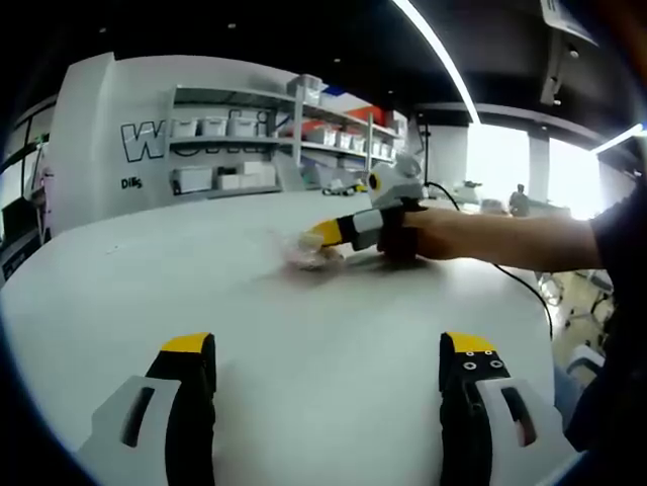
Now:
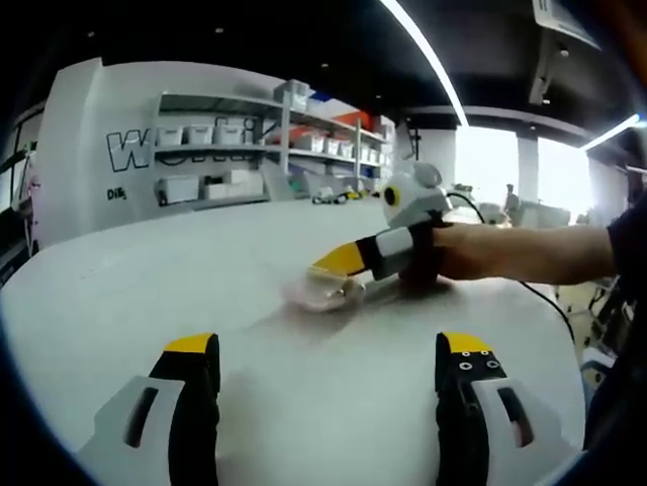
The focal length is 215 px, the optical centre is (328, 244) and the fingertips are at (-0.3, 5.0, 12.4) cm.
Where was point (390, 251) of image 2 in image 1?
[364, 228]
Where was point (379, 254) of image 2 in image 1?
[355, 230]
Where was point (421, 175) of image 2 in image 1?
[402, 166]
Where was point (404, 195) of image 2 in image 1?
[385, 182]
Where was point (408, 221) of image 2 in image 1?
[383, 205]
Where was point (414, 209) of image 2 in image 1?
[391, 194]
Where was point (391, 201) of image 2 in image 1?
[374, 187]
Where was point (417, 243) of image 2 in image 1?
[386, 223]
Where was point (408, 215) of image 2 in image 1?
[385, 199]
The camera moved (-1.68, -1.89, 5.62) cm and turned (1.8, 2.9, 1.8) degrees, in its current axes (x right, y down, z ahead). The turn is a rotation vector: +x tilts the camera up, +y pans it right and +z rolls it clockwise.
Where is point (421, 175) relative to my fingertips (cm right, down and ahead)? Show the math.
In image 1: (402, 166)
Lens distortion: small
Without the rotation = (402, 166) rotated by (-1.8, -2.9, -1.8) degrees = (387, 173)
Shift in x = 387 - 421 = -34 px
Pixels from centre = 387 - 328 = 59 px
Depth = (focal length * move right - pixels from centre * move ahead) / shift = (215 * (-1.68) - 59 * 5.62) / (-34) = (-361.2 - 331.58) / (-34) = -692.78 / (-34) = 20.4 cm
Right of the camera ≈ 9.8 cm
Down from the camera ≈ -7.3 cm
Offset = (right, down, depth) - fingertips = (9.8, -7.3, 20.4) - (-0.3, 5.0, 12.4) = (10.1, -12.3, 8.0) cm
If I closed now, would that point be between the fingertips? no
